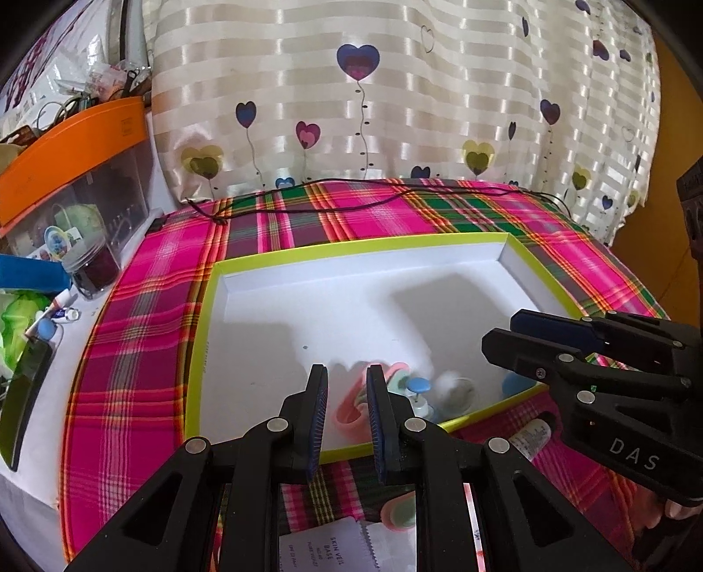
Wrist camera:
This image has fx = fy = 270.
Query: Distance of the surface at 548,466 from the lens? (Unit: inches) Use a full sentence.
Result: Along the camera's viewing axis, the surface at 548,466 is 4.5 inches out.
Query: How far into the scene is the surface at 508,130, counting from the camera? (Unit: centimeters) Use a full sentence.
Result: From the lens, the surface at 508,130 is about 41.1 centimeters away.
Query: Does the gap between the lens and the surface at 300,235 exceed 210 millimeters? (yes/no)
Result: yes
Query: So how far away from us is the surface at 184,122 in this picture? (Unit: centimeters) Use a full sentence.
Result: The surface at 184,122 is at a depth of 26.5 centimeters.
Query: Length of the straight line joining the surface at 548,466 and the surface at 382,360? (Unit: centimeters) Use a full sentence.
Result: The vector from the surface at 548,466 to the surface at 382,360 has a length of 13.9 centimeters.
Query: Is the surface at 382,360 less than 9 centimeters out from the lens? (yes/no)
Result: no
